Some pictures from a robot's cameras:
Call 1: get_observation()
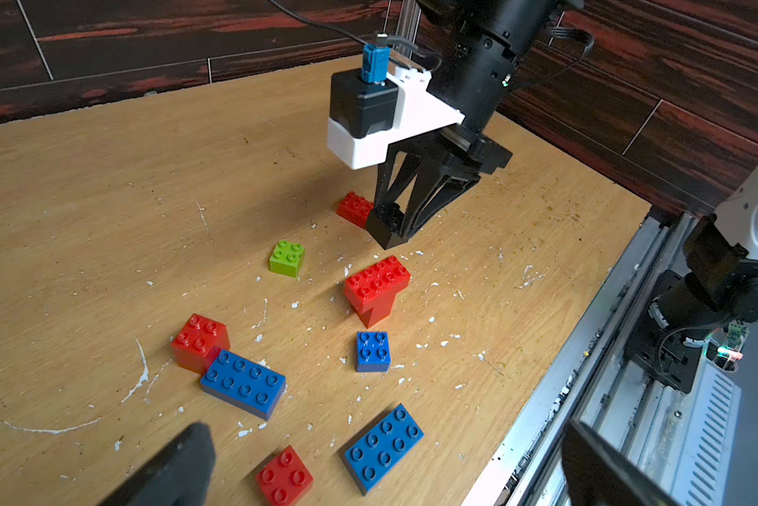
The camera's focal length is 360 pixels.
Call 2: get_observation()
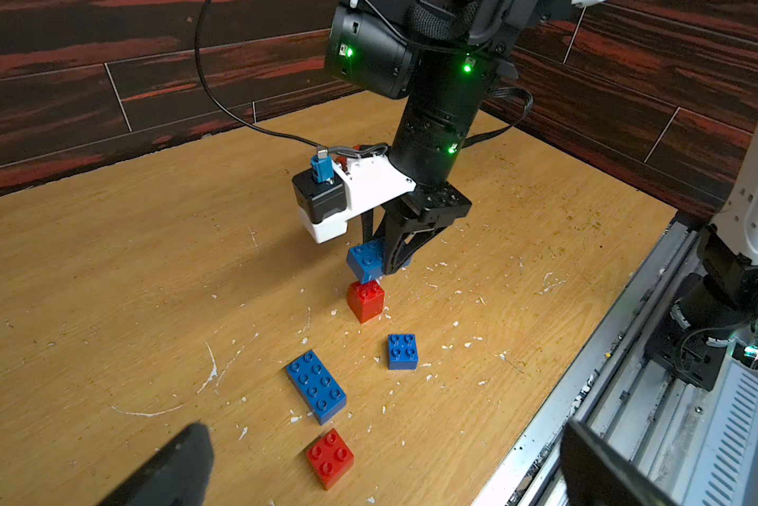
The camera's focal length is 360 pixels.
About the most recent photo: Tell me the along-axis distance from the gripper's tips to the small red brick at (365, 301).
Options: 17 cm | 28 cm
28 cm
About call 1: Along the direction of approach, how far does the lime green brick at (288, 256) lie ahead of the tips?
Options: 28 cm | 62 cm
28 cm
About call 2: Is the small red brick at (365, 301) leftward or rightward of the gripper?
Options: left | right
left
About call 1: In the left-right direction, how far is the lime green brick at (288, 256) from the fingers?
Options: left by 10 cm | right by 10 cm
left by 10 cm
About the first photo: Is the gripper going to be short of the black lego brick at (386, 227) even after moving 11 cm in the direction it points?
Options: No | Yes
Yes
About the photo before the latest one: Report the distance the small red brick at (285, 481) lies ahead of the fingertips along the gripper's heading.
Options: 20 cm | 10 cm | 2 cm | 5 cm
10 cm
